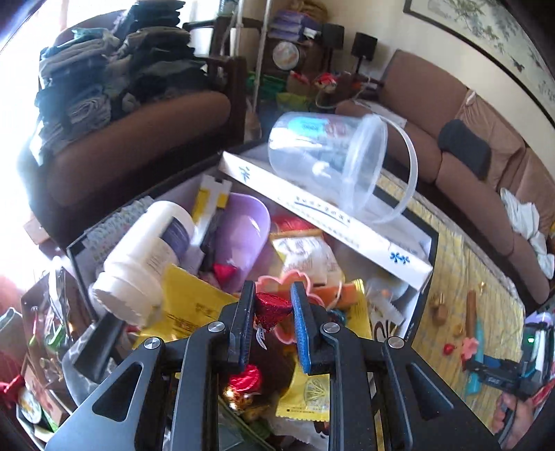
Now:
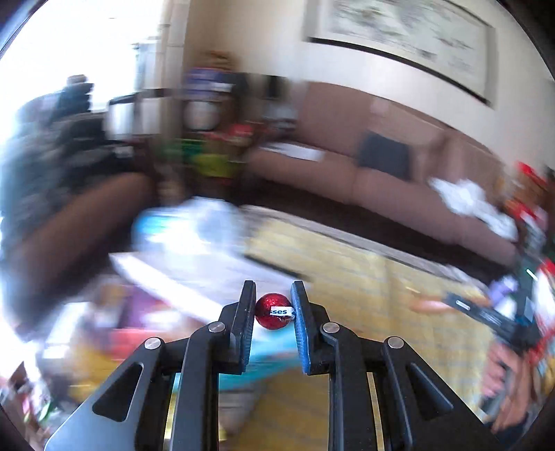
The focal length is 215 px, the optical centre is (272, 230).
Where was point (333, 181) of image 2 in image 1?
[417, 154]
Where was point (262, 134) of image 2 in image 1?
[354, 87]
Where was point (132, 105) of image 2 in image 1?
[220, 29]
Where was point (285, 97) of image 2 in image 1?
[377, 60]
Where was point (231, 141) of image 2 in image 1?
[319, 86]
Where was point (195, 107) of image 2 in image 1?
[281, 47]
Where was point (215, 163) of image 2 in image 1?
[298, 104]
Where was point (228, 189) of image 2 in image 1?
hidden
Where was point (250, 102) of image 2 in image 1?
[339, 55]
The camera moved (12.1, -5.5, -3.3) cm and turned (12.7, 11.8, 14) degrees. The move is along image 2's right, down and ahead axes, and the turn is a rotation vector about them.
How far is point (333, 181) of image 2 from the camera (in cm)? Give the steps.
Match in image 1: (417, 154)
Lens distortion: too large to triangulate
Depth by eye ~ 103.9 cm
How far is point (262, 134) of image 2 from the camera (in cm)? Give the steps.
Match in image 1: (354, 87)
Lens distortion: too large to triangulate
Depth by eye ~ 115.7 cm
